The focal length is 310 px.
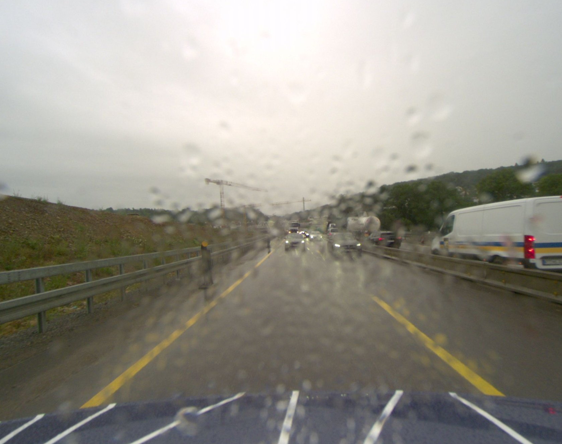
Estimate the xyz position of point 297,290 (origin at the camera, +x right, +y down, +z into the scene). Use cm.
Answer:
(53, 202, 882)

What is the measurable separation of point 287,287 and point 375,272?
4.37 meters

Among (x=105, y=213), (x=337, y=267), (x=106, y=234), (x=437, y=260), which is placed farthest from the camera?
(x=105, y=213)

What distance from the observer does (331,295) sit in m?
7.99

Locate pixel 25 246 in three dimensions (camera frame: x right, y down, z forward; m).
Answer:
(-10.43, 1.05, 13.11)

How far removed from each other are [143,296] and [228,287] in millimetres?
2574

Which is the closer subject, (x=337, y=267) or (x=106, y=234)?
(x=337, y=267)

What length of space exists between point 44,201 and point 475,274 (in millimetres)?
22278

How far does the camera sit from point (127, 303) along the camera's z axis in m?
8.69

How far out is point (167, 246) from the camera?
24.7 metres

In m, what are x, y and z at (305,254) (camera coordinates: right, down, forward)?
(1.90, 2.38, 22.24)

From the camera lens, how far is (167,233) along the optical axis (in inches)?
1190

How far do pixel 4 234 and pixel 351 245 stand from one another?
17476 mm

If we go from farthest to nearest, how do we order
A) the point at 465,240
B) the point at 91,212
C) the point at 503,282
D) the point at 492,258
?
the point at 91,212 → the point at 465,240 → the point at 492,258 → the point at 503,282

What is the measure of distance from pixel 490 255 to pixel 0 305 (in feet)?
45.3

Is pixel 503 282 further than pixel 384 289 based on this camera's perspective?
No

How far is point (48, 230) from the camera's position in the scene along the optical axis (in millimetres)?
15928

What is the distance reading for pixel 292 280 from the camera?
10750 mm

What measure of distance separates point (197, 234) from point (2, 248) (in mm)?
26165

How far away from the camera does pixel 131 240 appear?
20.7 meters

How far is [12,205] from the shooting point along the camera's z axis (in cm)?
1630

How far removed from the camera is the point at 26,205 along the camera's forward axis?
17319 millimetres
